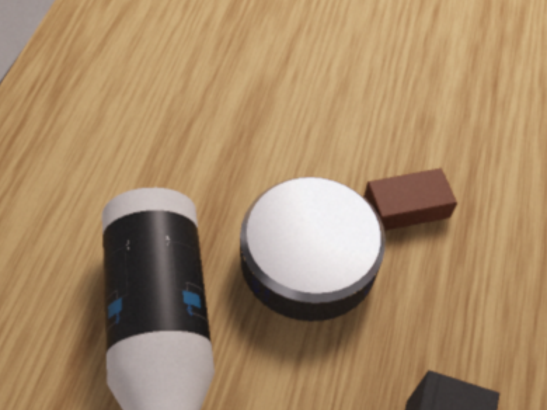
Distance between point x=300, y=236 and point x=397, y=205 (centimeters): 7.2 cm
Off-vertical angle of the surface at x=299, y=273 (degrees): 90 degrees
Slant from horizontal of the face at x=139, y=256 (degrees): 10 degrees
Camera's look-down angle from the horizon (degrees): 57 degrees
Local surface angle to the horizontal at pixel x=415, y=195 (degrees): 0 degrees
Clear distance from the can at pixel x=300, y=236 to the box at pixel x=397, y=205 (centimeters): 0.7 cm
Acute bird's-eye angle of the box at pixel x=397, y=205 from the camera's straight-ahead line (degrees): 73 degrees
